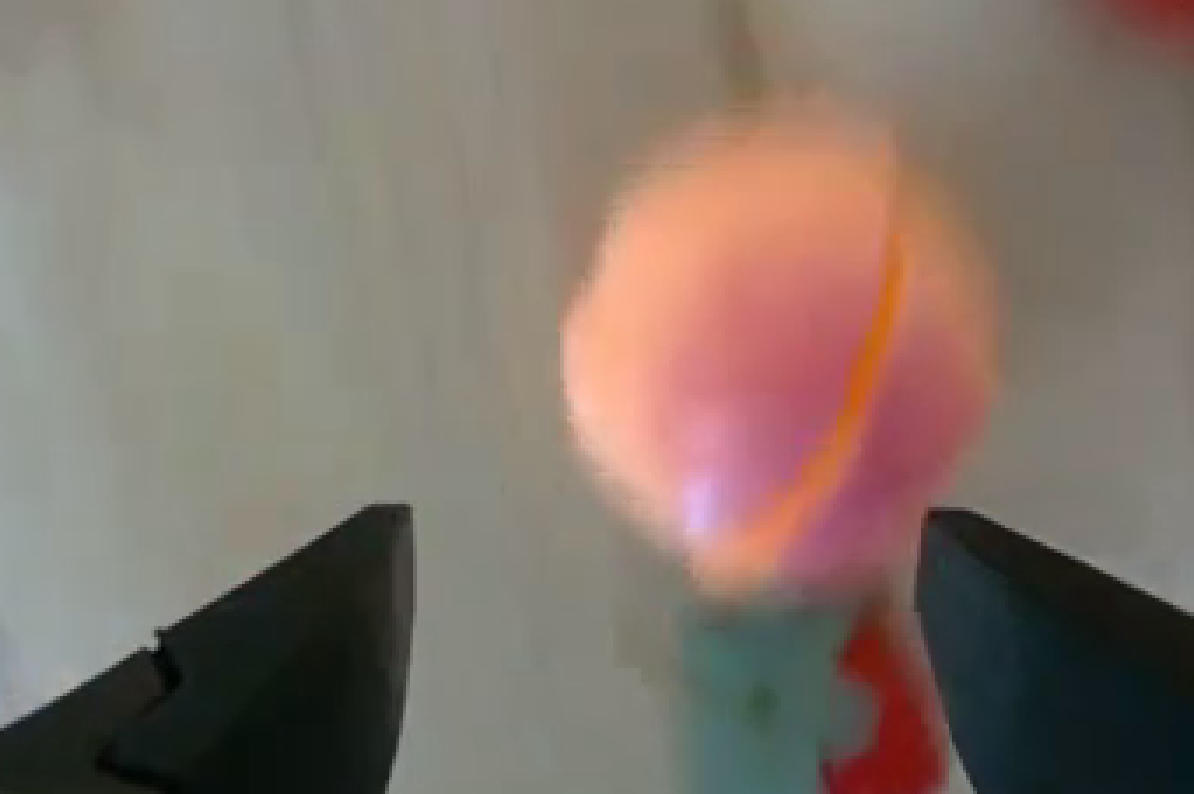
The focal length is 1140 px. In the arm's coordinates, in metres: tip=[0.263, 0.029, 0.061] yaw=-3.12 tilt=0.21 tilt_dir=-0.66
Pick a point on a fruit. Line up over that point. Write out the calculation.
Fruit: at (779, 344)
Where the gripper would land: (686, 483)
Gap right in the image ≈ 0.009 m
Gap up in the image ≈ 0.017 m
Image right, in the arm's axes = (cos(yaw), sin(yaw)) = (cos(-3.12), sin(-3.12)) = (-1.000, -0.022)
Image up, in the arm's axes = (-sin(yaw), cos(yaw)) = (0.022, -1.000)
Move = gap right · image right + gap up · image up = 0.009 · (-1.000, -0.022) + 0.017 · (0.022, -1.000) = (-0.009, -0.017) m
New position = tip + move = (0.263, 0.029) + (-0.009, -0.017) = (0.254, 0.012) m
Distance to move = √((-0.009)² + (-0.017)²) = 0.019 m
Lined up already (within 0.02 m)? 0.019 < 0.02, so yes
